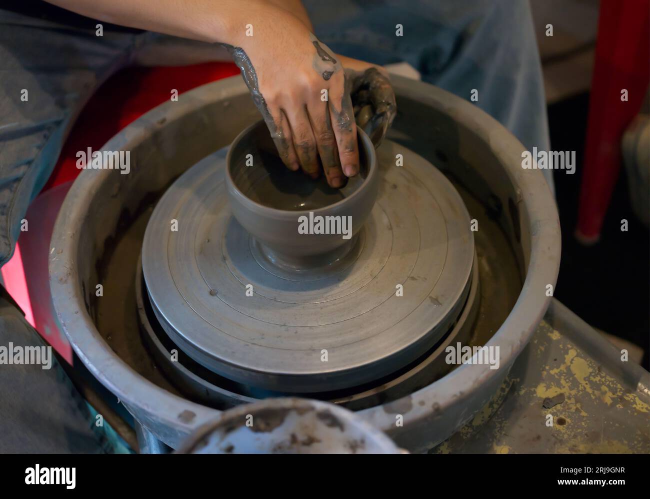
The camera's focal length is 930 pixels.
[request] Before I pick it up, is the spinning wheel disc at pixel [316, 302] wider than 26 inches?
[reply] No
